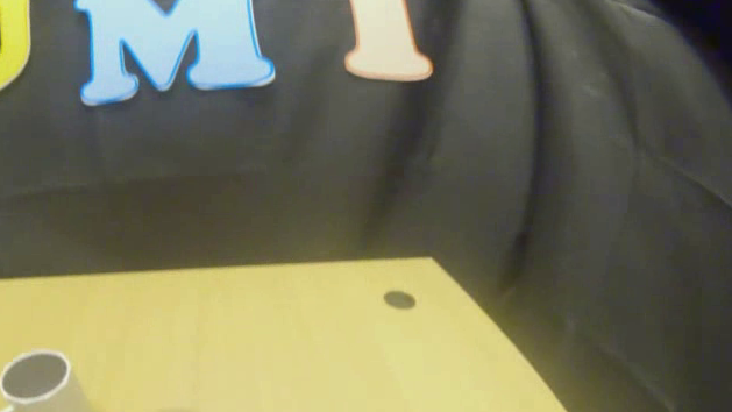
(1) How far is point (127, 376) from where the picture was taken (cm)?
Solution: 30.5 centimeters
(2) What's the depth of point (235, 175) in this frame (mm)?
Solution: 583 millimeters
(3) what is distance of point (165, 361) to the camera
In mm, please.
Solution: 348 millimeters
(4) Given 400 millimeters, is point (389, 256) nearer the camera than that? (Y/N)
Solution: N
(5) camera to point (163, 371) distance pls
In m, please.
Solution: 0.329 meters
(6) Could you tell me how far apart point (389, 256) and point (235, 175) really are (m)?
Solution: 0.347 meters
